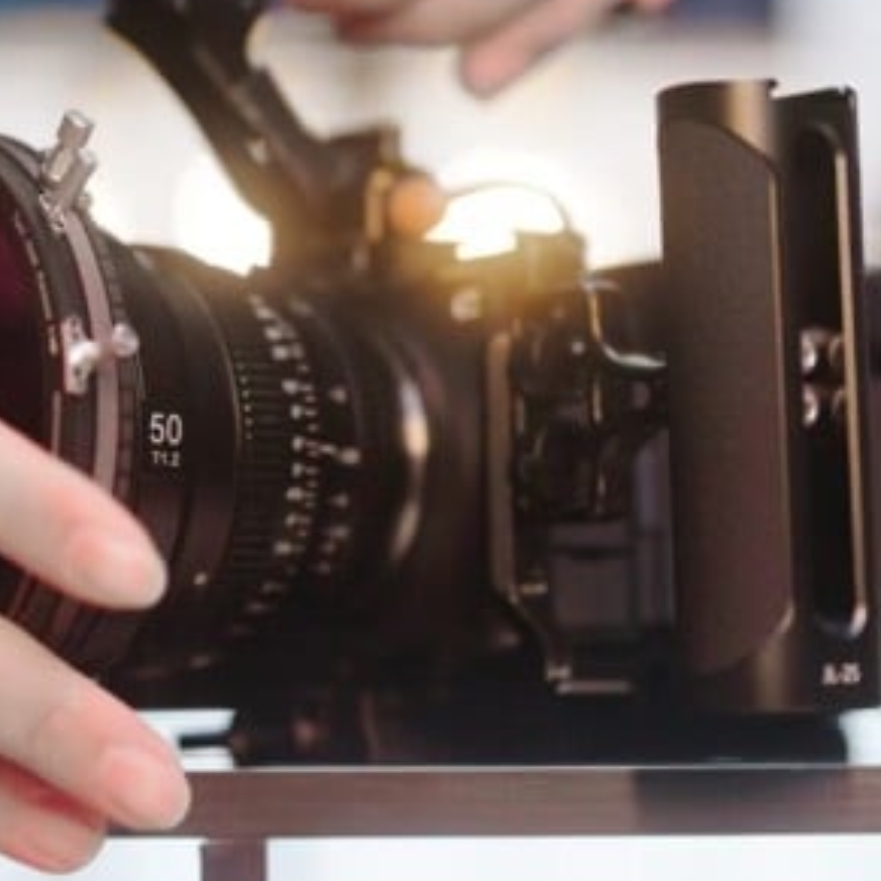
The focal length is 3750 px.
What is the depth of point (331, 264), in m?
0.809
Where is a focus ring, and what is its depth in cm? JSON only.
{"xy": [270, 461], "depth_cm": 71.1}
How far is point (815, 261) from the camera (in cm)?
68.3
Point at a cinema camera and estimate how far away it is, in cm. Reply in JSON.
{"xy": [419, 401], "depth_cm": 77.5}
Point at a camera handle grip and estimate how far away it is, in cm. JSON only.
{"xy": [210, 22], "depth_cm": 81.8}
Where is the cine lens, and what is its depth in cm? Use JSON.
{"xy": [140, 422], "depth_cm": 64.6}
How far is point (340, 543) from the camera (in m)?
0.749
